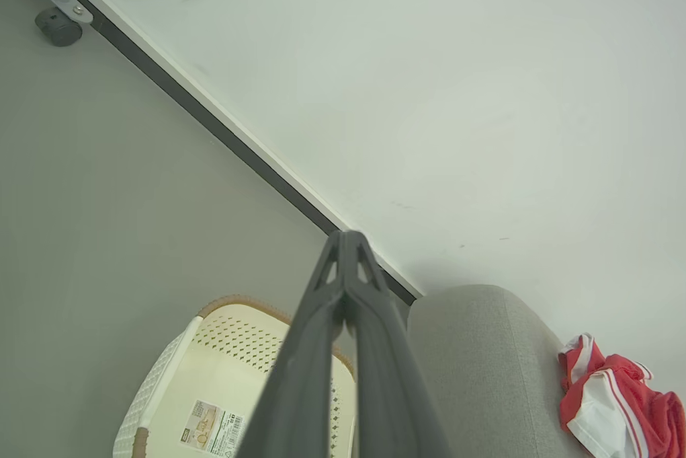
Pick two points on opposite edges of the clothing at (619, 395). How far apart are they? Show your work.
Real size ≈ 16.7 cm
Endpoints: (564, 395), (676, 395)
Size in the image = 676 − 564 = 112 px
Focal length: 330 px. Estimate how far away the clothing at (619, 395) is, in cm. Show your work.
Depth = focal length × real size ÷ size in the image = 330 × 16.7 ÷ 112 = 49.2 cm
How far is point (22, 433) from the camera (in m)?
0.32
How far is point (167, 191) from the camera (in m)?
0.57
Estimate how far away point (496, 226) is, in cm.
74.2
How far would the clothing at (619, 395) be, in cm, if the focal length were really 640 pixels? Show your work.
Depth = focal length × real size ÷ size in the image = 640 × 16.7 ÷ 112 = 95.4 cm
